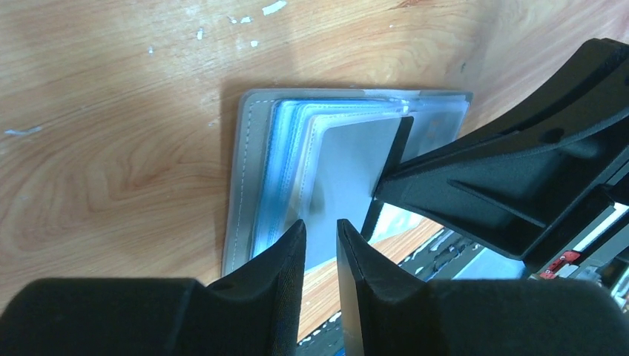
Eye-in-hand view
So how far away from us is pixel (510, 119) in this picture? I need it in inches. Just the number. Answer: 6.1
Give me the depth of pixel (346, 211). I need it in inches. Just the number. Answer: 6.7
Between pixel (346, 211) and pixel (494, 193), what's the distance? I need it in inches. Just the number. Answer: 2.9
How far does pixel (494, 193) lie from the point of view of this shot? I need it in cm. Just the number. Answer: 15.9
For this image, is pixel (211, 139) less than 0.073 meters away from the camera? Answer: Nope.
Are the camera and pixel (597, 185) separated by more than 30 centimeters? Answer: Nope.
